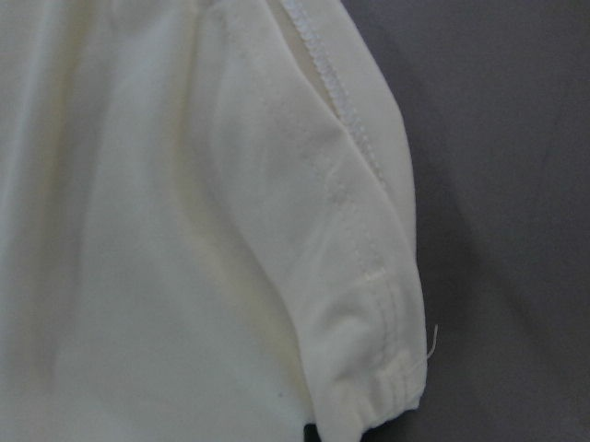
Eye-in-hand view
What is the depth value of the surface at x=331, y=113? 154 millimeters
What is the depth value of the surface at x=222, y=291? 155 millimeters
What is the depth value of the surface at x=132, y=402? 160 millimeters
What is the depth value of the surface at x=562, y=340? 155 millimeters
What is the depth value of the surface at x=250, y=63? 157 millimeters
